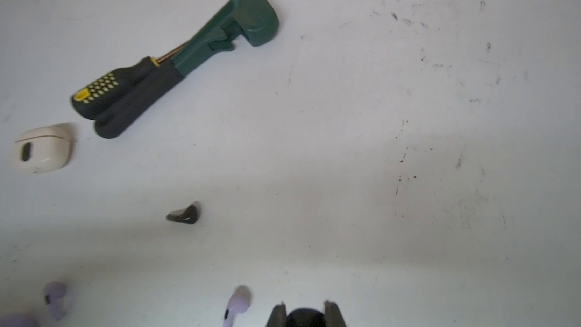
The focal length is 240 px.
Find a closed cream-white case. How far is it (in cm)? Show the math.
Position in the image: (42, 148)
Edges: (39, 128), (47, 171)
Size in the image = √((47 − 39)² + (171 − 128)²) = 44 px
Physical size ≈ 4.3 cm
Depth = focal length × physical size ÷ size in the image = 240 × 4.3 ÷ 44 = 23.5 cm
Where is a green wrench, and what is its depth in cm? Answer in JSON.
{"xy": [230, 22], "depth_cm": 24.7}
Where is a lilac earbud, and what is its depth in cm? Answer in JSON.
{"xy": [237, 306], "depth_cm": 18.9}
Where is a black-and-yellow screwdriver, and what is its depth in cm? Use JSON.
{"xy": [117, 88], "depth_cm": 24.3}
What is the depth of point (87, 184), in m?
0.248
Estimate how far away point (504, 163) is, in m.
0.194
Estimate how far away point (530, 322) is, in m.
0.168
